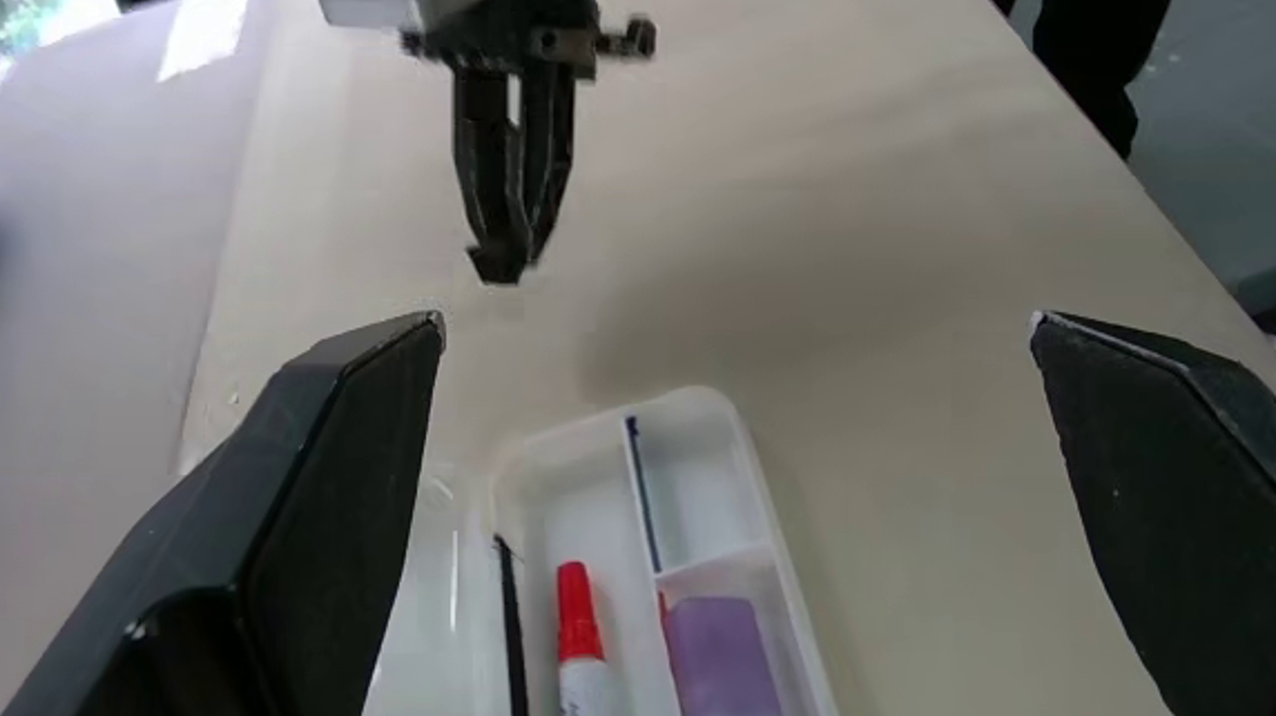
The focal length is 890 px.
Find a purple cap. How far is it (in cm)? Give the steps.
Location: (714, 636)
Edge pixels: (675, 671), (764, 651)
Span in pixels = √((764 - 675)² + (671 - 651)²) = 91 px
Real span ≈ 2.5 cm
Depth = focal length · real span / span in pixels = 890 · 2.5 / 91 = 24.5 cm
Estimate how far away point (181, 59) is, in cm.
60.0
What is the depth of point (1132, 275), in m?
0.293
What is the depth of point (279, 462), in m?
0.067
